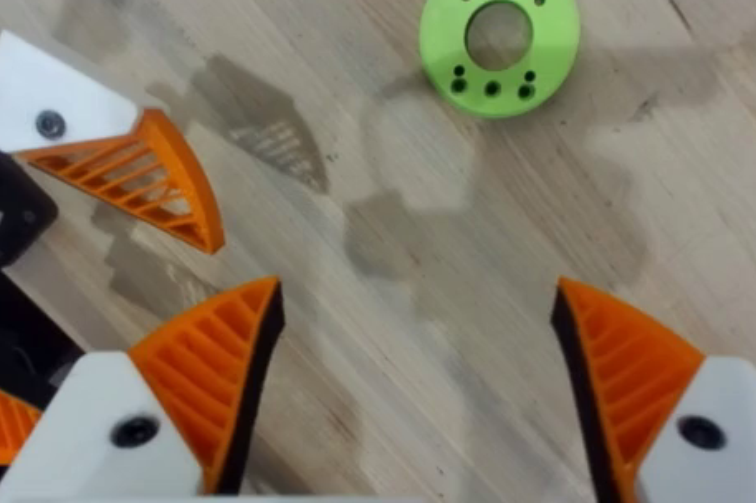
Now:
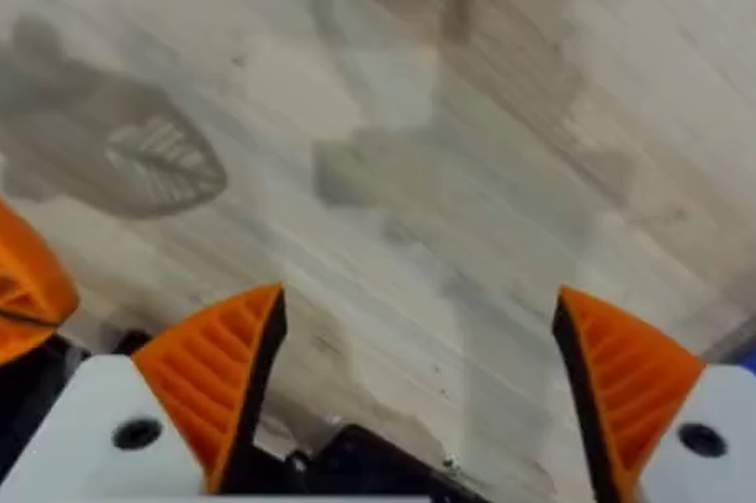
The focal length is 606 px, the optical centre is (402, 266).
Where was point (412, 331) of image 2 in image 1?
[425, 429]
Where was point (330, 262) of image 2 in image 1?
[365, 347]
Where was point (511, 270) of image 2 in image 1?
[530, 390]
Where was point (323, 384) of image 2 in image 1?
[328, 463]
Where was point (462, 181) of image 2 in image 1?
[503, 299]
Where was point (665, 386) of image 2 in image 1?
on the gripper
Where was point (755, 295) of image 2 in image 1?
hidden
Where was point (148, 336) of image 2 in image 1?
hidden
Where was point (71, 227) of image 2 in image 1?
[142, 265]
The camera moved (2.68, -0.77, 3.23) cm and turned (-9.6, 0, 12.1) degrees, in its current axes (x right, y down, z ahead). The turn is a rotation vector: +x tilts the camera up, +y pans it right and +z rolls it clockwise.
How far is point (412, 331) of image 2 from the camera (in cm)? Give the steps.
Match in image 1: (425, 429)
Lens distortion: small
With the camera's turn undone = (425, 429) rotated by (9.6, 0, -12.1) degrees = (447, 316)
Shift in x = 447 - 412 = 35 px
Pixels from centre = 447 - 402 = 45 px
Depth = (focal length * move right - pixels from centre * move ahead) / shift = (606 * 2.68 - 45 * 3.23) / 35 = (1624.08 - 145.35) / 35 = 1478.73 / 35 = 42.2 cm
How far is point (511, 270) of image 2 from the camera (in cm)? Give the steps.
Match in image 1: (530, 390)
Lens distortion: small
With the camera's turn undone = (530, 390) rotated by (9.6, 0, -12.1) degrees = (540, 259)
Shift in x = 540 - 511 = 29 px
Pixels from centre = 540 - 402 = 138 px
Depth = (focal length * move right - pixels from centre * move ahead) / shift = (606 * 2.68 - 138 * 3.23) / 29 = (1624.08 - 445.74) / 29 = 1178.34 / 29 = 40.6 cm
